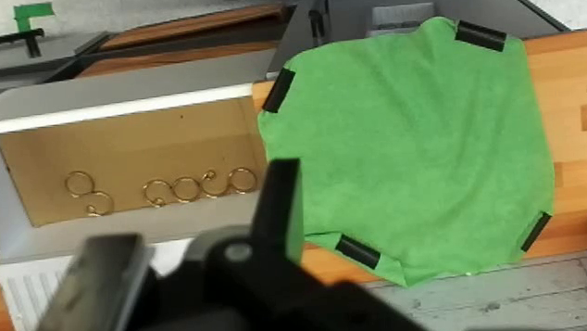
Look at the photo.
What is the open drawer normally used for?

Storing things

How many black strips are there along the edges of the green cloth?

Four

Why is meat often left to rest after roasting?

Resting helps the meat keep more of its juices when it is cut.

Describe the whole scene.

A green cloth lies on a wooden surface, with black strips along its edges. To its left is an open container with a tan bottom holding several gold-coloured rings. Dark, blurry parts of a gripper reach in from the bottom of the photo.

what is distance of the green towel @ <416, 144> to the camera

70.5 cm

